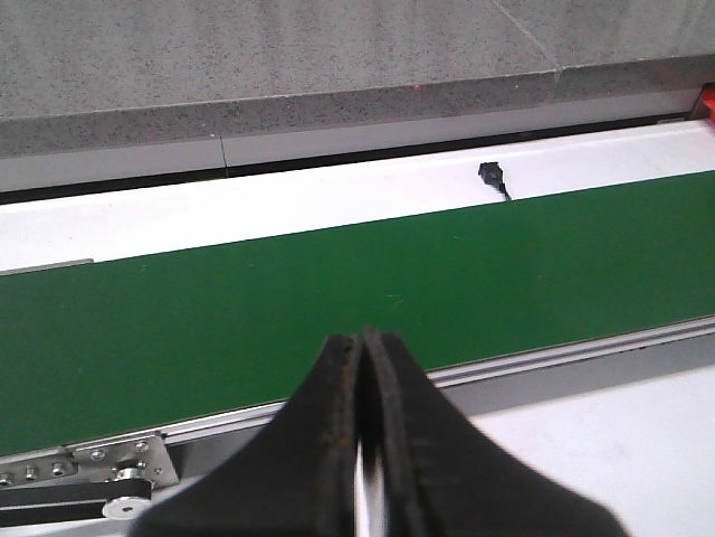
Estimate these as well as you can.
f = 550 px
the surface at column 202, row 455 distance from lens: 38.7 cm
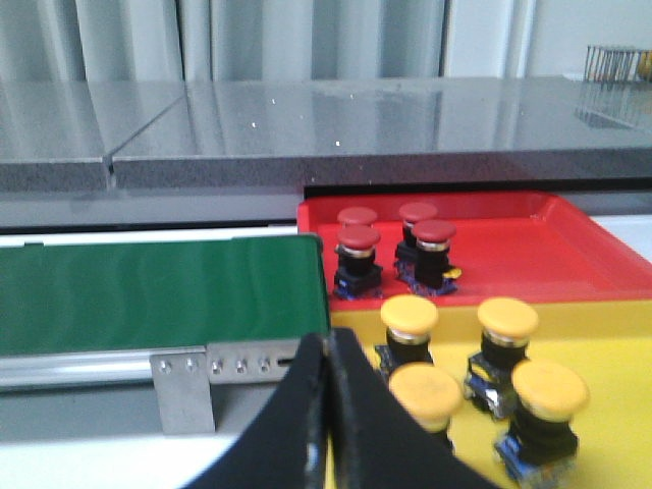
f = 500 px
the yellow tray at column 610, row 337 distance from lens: 41.4 cm
